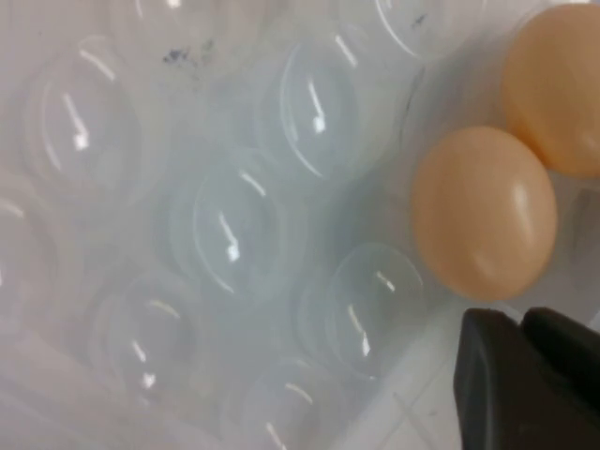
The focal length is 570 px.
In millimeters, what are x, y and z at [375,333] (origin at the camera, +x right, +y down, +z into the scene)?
(27, 38, 211)

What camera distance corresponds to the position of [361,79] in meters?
0.195

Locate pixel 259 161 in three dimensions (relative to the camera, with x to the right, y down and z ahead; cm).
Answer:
(-1.5, -2.4, 19.5)

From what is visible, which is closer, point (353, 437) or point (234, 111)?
point (234, 111)

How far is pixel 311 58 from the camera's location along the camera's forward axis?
0.192 m

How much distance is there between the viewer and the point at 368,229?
0.203m

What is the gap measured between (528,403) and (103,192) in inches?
5.94

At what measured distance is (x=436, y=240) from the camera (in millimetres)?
182

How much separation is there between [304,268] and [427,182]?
0.053 metres

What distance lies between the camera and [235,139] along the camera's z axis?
193 millimetres

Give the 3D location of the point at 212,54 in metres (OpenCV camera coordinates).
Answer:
(-0.029, -0.058, 0.188)

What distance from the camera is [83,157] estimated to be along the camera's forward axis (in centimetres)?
18.8

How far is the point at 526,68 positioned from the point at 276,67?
0.078m

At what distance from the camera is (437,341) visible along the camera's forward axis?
0.223 metres

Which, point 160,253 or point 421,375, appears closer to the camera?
point 160,253

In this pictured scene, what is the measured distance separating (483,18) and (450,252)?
0.083 meters

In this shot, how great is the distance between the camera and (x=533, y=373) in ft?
0.295

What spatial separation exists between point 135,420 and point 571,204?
181mm

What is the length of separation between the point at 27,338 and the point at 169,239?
6.6 cm

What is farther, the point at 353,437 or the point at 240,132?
the point at 353,437

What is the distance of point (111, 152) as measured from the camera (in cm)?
18.9
